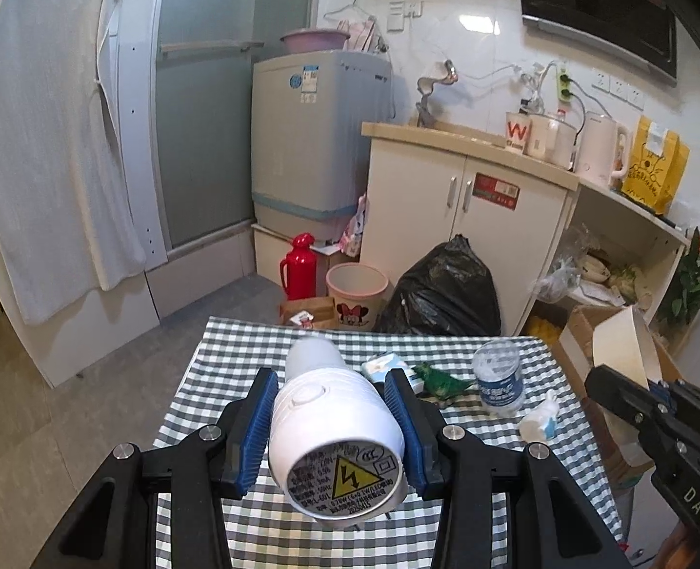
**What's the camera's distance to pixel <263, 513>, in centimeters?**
Around 22 cm.

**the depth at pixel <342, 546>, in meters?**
Close to 0.20 m.

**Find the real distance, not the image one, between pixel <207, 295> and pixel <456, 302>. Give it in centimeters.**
Roughly 112 cm in a straight line.

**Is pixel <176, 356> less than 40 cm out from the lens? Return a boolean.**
False

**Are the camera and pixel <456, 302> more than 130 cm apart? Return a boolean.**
False

